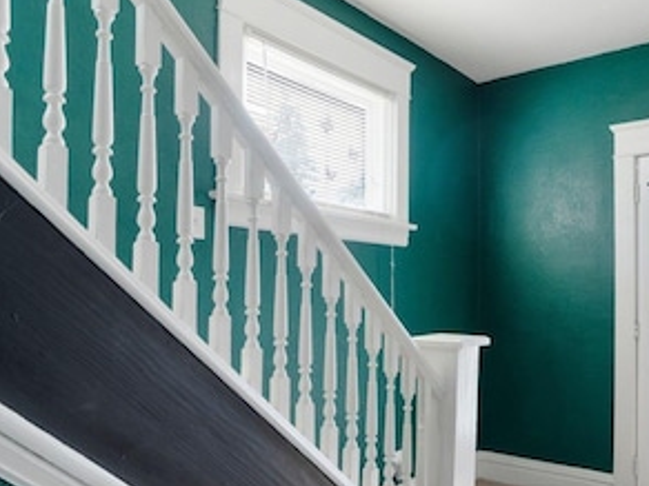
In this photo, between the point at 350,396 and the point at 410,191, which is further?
the point at 410,191

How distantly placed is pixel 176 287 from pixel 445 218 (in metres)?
2.53

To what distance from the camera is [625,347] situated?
308cm

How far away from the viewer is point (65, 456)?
1019mm

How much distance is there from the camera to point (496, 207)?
149 inches

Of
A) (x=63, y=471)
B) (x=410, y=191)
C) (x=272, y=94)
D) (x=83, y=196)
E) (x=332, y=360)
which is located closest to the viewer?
(x=63, y=471)

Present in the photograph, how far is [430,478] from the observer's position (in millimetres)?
1756

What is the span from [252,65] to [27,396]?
1917mm

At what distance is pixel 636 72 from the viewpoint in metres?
3.22

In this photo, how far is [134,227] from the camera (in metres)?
2.15

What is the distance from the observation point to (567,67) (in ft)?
11.5

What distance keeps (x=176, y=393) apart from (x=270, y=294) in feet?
4.54

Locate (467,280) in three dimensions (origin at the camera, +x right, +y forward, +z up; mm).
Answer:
(922, 3733, -243)

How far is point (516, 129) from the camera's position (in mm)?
3734

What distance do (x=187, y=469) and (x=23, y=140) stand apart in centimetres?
122

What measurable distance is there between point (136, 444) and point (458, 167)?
9.80 ft

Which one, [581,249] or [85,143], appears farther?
[581,249]

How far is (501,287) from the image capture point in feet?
12.2

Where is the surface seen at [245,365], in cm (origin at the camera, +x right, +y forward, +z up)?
(-16, 136, -27)

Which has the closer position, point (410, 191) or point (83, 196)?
point (83, 196)

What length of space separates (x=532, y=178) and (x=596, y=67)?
72 cm

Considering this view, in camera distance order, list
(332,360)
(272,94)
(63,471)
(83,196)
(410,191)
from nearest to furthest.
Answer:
(63,471) → (332,360) → (83,196) → (272,94) → (410,191)

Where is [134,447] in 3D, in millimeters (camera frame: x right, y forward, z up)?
(-332, 1127, -372)
